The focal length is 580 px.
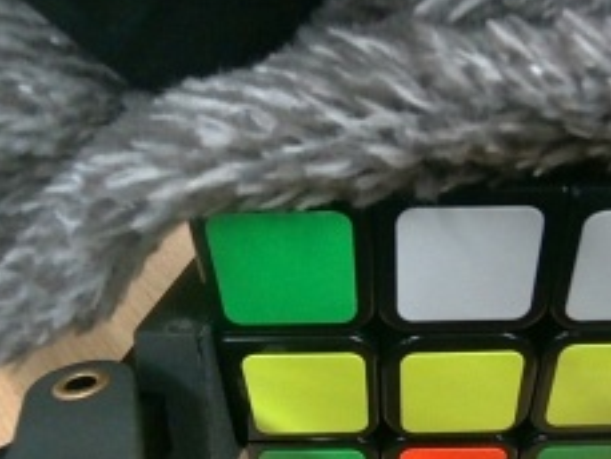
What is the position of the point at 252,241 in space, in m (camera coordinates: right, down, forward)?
(-0.006, 0.001, 0.065)

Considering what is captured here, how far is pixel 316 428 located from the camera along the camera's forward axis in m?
0.077

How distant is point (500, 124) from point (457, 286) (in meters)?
0.019

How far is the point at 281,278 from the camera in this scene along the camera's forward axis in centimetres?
6.7

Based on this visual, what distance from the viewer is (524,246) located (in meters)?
0.061

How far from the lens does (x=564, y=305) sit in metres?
0.065

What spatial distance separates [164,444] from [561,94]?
61 millimetres

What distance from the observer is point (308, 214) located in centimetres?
6.2

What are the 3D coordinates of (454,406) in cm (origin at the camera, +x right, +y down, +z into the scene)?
(2.0, 2.3, 7.4)

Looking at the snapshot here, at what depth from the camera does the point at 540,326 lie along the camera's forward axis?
6.9 centimetres

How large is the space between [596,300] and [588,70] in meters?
0.026

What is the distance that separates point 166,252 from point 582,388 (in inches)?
4.51

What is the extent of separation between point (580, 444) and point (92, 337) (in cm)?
10.7

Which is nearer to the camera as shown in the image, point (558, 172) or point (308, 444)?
point (558, 172)

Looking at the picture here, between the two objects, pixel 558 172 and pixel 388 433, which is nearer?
pixel 558 172

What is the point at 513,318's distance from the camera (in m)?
0.067

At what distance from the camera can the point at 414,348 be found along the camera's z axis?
2.76 inches

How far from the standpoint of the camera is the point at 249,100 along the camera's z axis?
0.063m

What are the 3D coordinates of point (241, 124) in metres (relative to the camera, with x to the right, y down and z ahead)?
(-0.006, -0.011, 0.063)
